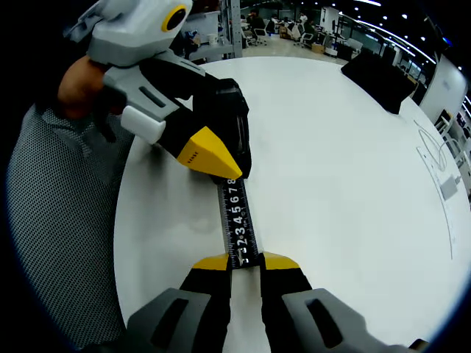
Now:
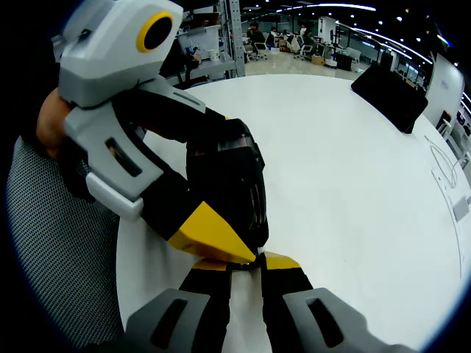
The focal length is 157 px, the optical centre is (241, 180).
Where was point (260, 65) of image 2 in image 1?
[259, 50]
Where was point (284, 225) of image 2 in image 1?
[269, 168]
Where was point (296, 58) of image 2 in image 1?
[296, 45]
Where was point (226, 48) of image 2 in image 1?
[225, 33]
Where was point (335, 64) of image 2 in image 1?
[335, 53]
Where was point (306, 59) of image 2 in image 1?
[306, 46]
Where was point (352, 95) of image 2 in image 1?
[342, 79]
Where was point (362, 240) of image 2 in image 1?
[342, 188]
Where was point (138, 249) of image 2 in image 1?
[140, 195]
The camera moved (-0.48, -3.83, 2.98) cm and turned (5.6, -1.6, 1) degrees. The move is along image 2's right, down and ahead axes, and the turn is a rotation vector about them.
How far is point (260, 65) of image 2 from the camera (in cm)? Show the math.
In image 1: (259, 50)
Lens distortion: too large to triangulate
Estimated depth ≈ 280.1 cm
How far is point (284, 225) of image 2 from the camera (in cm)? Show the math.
In image 1: (269, 168)
Lens distortion: small
With the camera's turn undone = (269, 168) rotated by (-5.6, 1.6, -1) degrees = (273, 183)
Shift in y = 183 - 225 = -42 px
Pixels from centre = 183 - 180 = 3 px
Depth = (focal length × move down - pixels from centre × move ahead) / shift = (157 × (-3.83) - 3 × 2.98) / (-42) = (-601.31 - 8.94) / (-42) = -610.25 / (-42) = 14.5 cm
